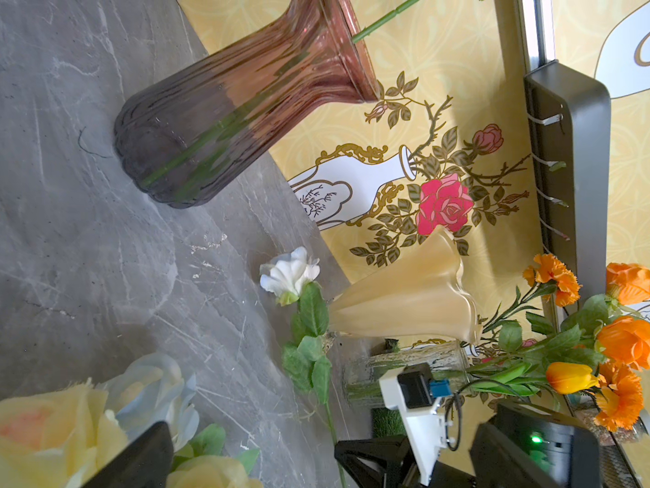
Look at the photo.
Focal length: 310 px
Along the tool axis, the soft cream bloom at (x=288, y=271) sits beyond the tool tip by 27 cm.
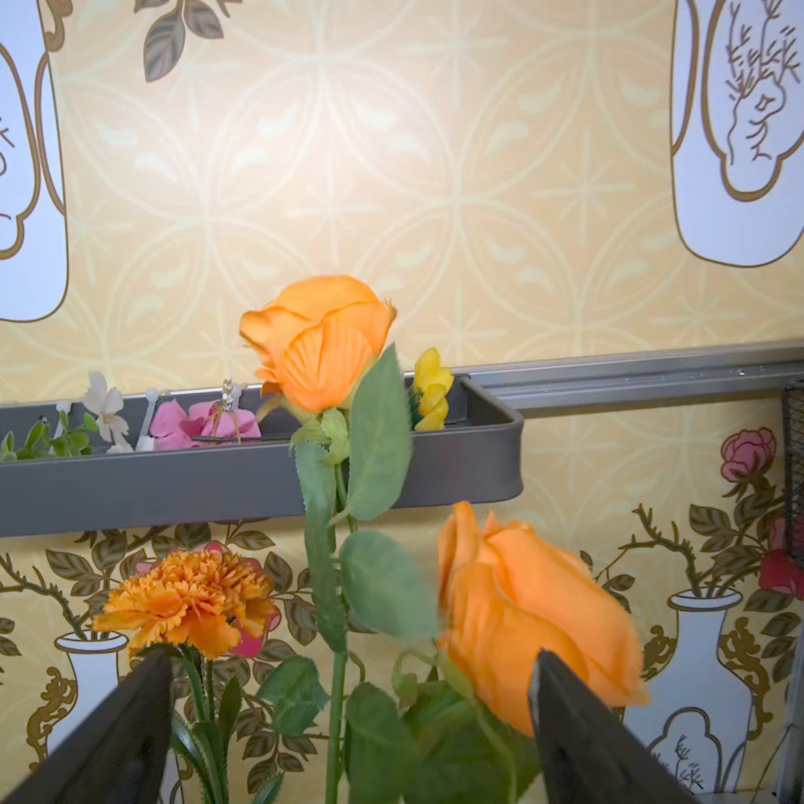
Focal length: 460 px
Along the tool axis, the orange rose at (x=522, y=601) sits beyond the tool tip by 3 cm.
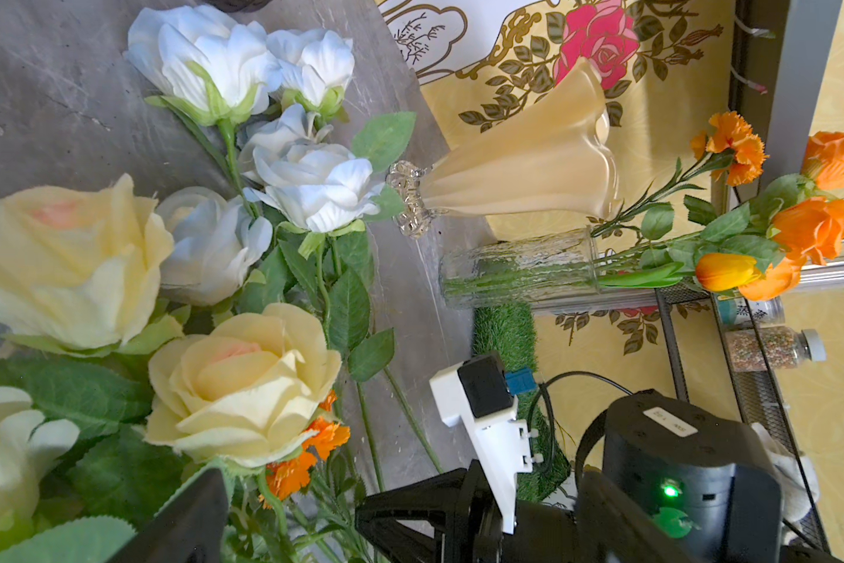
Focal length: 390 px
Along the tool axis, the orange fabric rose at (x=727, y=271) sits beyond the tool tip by 25 cm.
